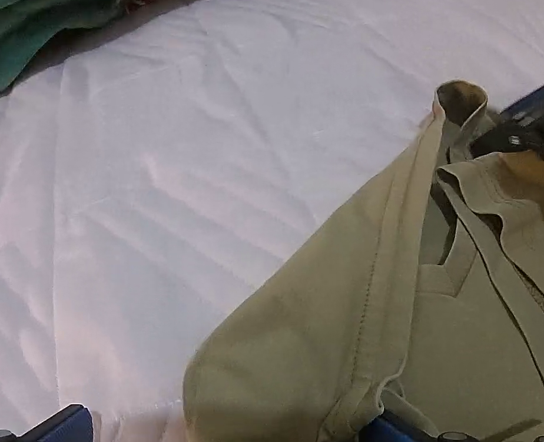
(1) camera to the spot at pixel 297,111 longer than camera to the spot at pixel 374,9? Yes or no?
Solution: no
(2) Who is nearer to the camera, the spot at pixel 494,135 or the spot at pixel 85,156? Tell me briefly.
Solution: The spot at pixel 494,135, by the look of it.
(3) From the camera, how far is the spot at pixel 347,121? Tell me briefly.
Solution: Depth: 0.266 meters.
